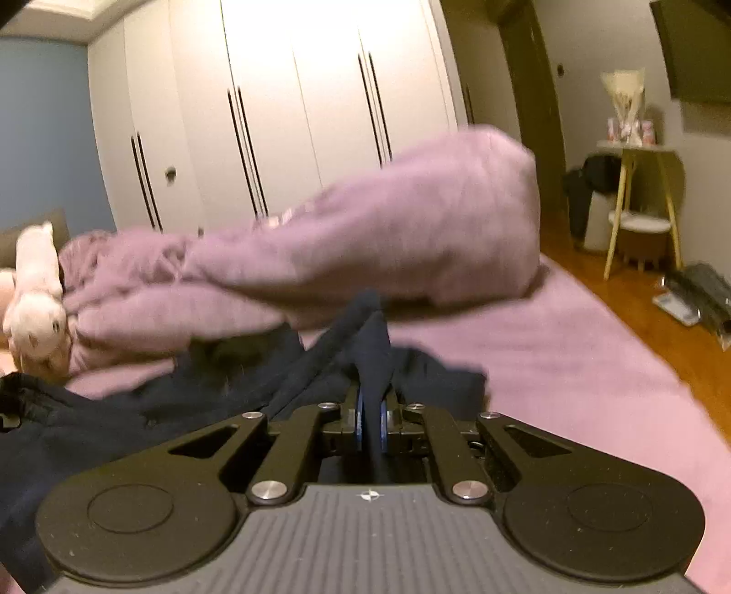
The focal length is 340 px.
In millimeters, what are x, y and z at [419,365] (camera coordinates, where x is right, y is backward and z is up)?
(42, -290, -48)

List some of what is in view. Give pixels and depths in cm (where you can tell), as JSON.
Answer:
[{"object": "wooden floor", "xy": [616, 292], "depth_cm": 131.7}, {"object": "white plush toy", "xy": [36, 311]}, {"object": "sheet", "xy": [570, 365], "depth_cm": 31.5}, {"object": "small table", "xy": [646, 147]}, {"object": "rumpled pink duvet", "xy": [389, 228], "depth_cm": 44.5}]

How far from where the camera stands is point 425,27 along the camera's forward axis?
1.430 metres

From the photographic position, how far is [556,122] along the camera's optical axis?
2.247 metres

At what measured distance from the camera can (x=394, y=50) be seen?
1509 mm

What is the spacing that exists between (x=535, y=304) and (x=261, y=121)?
1.881m

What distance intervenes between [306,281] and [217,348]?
16.4cm

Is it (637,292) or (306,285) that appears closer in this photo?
(306,285)

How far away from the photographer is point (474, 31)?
98.96 inches

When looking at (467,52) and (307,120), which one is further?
(467,52)

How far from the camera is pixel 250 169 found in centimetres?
183.2

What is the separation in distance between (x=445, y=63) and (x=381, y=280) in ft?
5.812

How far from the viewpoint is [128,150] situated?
1.701 metres

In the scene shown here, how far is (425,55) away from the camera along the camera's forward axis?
1518mm

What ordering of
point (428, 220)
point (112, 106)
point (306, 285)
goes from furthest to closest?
point (112, 106) > point (306, 285) > point (428, 220)

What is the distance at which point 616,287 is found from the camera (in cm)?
135.2

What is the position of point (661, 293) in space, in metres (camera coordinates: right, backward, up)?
(1.404, -1.192, 0.077)

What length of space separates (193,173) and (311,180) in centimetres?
78.3
